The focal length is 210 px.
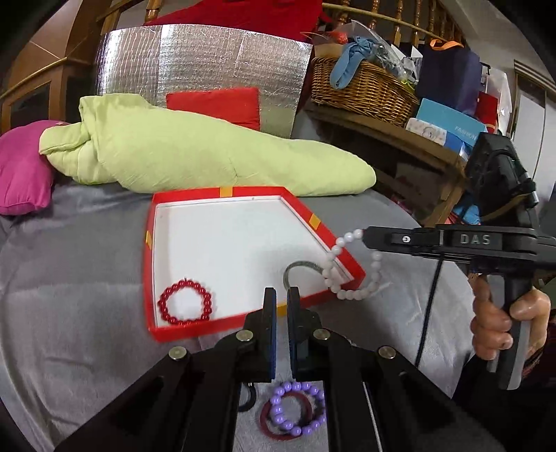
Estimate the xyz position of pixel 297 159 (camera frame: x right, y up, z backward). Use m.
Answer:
(0.045, 0.179, -0.458)

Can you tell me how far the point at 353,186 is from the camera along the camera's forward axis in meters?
0.537

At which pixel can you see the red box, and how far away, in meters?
(347, 259), 0.296 meters

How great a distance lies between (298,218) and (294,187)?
0.101 metres

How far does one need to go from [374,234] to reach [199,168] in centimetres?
33.5

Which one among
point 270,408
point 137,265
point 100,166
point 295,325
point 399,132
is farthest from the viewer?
point 399,132

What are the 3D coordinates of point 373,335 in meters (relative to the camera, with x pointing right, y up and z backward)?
(0.118, -0.118, -0.225)

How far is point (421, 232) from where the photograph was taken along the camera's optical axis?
13.1 cm

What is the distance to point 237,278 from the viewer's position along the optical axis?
25.9 centimetres

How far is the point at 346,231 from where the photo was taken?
413 millimetres

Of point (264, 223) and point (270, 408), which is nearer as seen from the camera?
point (270, 408)

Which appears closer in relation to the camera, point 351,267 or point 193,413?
point 193,413

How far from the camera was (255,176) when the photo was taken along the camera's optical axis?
0.429m

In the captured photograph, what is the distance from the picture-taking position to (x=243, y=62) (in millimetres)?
707

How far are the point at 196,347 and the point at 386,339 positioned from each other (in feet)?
0.722

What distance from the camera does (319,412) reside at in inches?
5.70

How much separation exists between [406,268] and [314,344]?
0.357 m

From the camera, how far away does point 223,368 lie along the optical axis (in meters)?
0.062

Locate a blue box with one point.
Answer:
[451,123]
